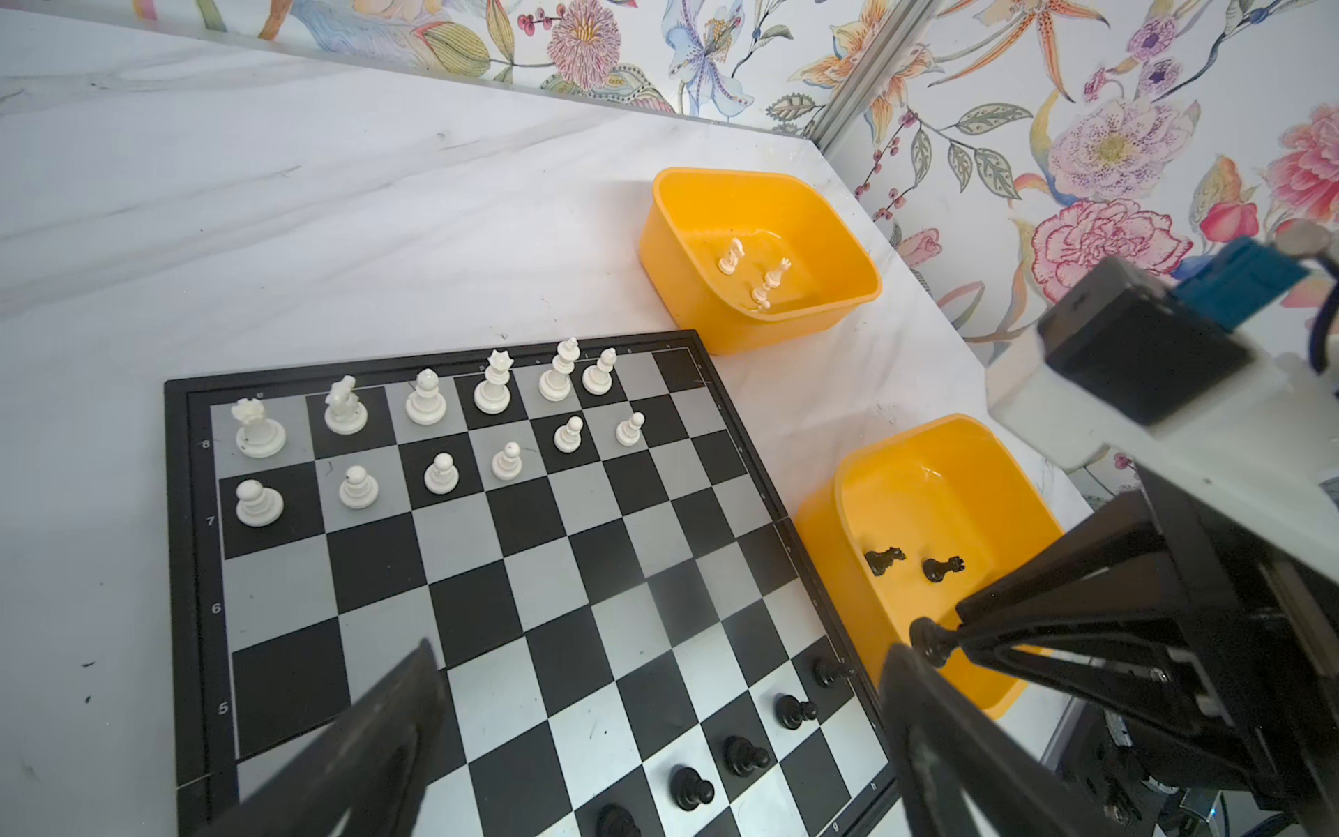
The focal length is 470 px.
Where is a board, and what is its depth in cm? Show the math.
Position in the image: (508, 543)
Opposite edges: (172, 602), (816, 581)
Size in the image = √((816 − 172)² + (602 − 581)²) = 644 px
Actual size ≈ 32.9 cm
Depth = focal length × actual size / size in the image = 470 × 32.9 / 644 = 24.0 cm
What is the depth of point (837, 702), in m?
0.285
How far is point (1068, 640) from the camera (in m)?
0.170
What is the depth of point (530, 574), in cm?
24.5
